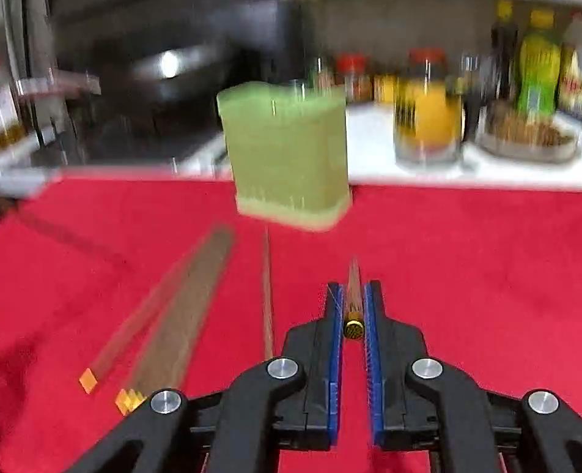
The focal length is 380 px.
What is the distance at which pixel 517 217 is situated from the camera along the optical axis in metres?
0.382

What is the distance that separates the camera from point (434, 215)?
1.353 feet

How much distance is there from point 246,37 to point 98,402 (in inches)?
34.29

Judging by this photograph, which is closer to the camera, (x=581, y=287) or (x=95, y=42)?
(x=581, y=287)

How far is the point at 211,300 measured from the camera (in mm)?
350

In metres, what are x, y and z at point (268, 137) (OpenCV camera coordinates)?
(-0.026, -0.106, 0.397)

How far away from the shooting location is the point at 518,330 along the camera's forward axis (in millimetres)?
259

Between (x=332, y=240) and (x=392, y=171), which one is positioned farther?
(x=392, y=171)

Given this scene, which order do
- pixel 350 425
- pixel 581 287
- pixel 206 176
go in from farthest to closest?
pixel 206 176, pixel 581 287, pixel 350 425

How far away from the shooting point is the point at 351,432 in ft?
0.733

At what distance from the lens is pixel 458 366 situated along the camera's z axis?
24.7 cm

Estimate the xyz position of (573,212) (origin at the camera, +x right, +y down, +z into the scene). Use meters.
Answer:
(0.341, -0.022, 0.364)

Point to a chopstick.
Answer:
(352, 295)

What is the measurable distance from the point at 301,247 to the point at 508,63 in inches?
25.55

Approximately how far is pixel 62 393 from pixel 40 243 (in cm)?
30.1

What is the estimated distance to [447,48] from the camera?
725 millimetres

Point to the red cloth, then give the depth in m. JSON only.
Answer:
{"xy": [500, 292], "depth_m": 0.296}

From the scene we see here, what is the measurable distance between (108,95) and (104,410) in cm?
62.6

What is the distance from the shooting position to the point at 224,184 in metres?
0.552
